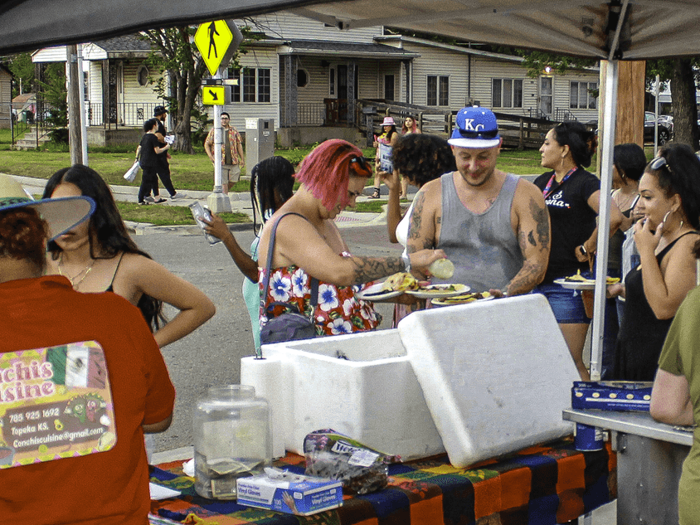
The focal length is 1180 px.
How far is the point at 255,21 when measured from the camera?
38.3 meters

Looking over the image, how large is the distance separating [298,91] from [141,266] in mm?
39273

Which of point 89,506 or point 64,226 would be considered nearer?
point 89,506

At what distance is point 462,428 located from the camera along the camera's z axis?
3.91m

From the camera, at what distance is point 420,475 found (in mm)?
3861

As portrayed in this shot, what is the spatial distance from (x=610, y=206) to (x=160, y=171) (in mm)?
18039

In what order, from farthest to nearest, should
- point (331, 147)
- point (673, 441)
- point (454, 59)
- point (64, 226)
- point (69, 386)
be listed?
point (454, 59) > point (331, 147) > point (673, 441) > point (64, 226) > point (69, 386)

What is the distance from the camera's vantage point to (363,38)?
42.8 metres

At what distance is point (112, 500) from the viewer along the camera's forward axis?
8.81 ft

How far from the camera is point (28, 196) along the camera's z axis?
2.71 metres

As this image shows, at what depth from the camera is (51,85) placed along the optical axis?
4243 cm

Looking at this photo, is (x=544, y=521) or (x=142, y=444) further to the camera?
(x=544, y=521)

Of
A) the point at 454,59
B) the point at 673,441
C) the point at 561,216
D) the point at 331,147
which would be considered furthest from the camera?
the point at 454,59

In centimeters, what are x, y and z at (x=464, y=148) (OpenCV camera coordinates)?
(54, -54, 558)

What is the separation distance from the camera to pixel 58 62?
41.0 meters

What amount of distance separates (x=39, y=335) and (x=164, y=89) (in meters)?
39.1

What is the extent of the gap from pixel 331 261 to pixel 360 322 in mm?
345

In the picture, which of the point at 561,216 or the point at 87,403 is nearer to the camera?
the point at 87,403

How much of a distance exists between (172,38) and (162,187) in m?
10.9

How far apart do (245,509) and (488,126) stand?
273 cm

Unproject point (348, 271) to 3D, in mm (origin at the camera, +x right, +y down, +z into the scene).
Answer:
(0, 38, 4835)

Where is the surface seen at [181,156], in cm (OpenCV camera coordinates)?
(-477, -304, 3496)

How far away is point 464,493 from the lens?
3764mm
